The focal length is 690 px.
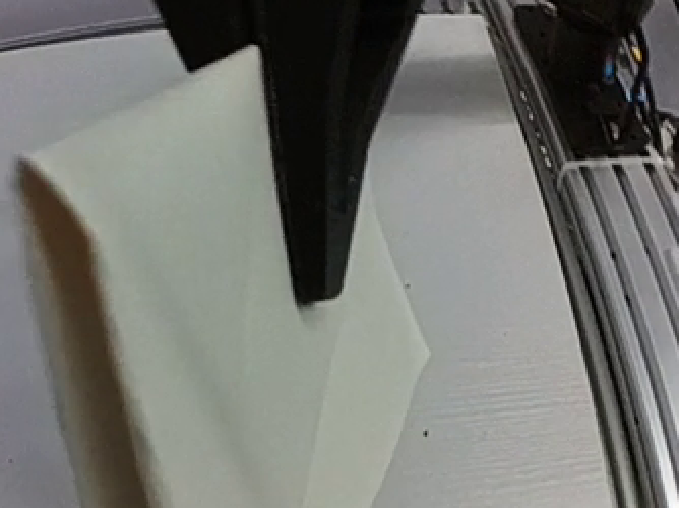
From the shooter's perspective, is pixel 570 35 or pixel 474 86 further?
pixel 474 86

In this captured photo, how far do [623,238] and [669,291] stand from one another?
0.05 m

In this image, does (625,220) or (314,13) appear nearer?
(314,13)

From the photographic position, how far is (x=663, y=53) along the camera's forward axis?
0.62m

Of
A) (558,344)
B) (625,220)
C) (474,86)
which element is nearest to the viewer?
(558,344)

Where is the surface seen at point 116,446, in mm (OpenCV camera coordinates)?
(-25, 21, 72)

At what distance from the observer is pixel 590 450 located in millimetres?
405

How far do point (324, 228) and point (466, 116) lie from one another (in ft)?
1.63

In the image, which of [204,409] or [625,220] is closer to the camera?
[204,409]

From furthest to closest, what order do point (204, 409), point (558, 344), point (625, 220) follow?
point (625, 220)
point (558, 344)
point (204, 409)

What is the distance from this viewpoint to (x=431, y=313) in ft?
1.53

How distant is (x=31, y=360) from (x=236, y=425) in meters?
0.41

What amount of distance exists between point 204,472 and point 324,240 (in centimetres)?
4.2

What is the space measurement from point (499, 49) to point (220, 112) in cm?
59.7

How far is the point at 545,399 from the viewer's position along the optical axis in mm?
427

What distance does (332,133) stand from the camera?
10.6 centimetres

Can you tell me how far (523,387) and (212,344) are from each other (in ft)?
1.24

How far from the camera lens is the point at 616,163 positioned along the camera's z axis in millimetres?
530

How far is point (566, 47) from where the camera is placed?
552 millimetres

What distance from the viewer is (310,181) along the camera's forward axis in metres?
0.11

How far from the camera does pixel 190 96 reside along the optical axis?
0.279ft

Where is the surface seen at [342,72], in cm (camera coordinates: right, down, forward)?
(0.1, -2.8, 10.5)

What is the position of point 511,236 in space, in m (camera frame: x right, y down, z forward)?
(0.127, -0.013, 0.503)
